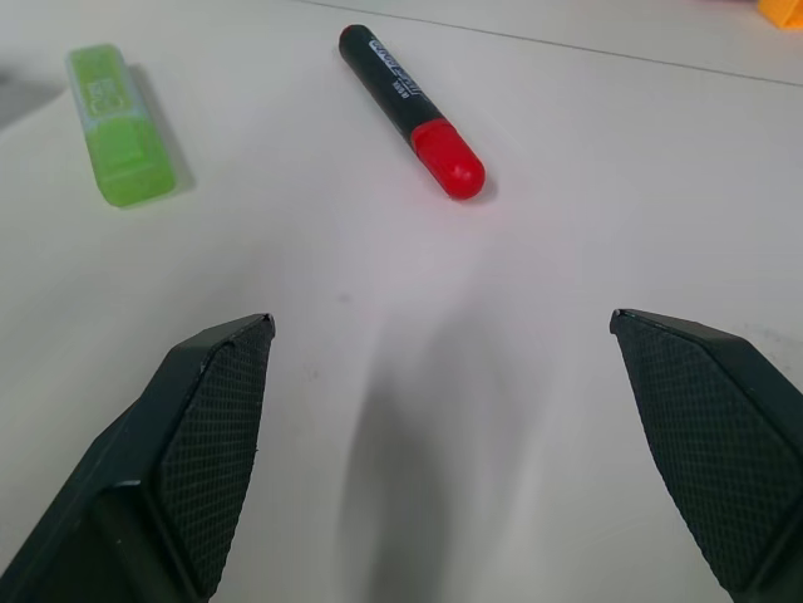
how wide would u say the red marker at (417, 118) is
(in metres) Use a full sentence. The span of the red marker at (417, 118) from edge to edge is 0.017m.
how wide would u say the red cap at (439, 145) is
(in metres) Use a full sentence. The span of the red cap at (439, 145) from edge to edge is 0.016m.
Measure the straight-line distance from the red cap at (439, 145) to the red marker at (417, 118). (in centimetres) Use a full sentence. Measured point to point, the red cap at (439, 145) and the red marker at (417, 118) are 1.8cm apart.
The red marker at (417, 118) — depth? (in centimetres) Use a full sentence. The distance between the lens and the red marker at (417, 118) is 19.2cm.
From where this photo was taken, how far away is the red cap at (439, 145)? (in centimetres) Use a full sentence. The red cap at (439, 145) lies at roughly 18.3cm from the camera.
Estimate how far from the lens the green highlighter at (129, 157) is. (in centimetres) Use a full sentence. The green highlighter at (129, 157) has a depth from the camera of 18.4cm.
